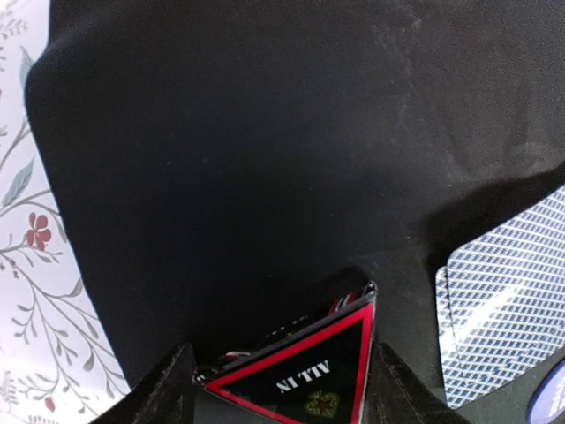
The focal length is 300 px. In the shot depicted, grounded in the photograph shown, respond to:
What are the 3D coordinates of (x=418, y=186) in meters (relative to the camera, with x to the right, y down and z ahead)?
(0.043, -0.007, 0.087)

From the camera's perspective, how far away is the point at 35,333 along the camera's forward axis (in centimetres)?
9.7

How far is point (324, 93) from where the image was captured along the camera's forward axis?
0.277 feet

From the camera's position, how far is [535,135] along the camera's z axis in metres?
0.084

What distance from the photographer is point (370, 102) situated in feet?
0.278

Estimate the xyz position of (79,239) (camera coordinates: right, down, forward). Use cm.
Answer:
(-7.1, 1.1, 9.0)

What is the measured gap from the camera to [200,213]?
0.088 metres

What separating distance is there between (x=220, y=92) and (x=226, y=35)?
19mm

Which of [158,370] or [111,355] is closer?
[158,370]

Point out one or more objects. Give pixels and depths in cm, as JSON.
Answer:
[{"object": "triangle", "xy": [305, 375], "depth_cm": 8.4}]

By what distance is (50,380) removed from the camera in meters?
0.099

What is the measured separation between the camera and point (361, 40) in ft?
0.271

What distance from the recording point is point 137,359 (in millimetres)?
94

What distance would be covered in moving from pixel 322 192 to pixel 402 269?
0.118 ft

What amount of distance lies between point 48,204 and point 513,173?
17.2 centimetres

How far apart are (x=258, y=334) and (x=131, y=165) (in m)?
0.068
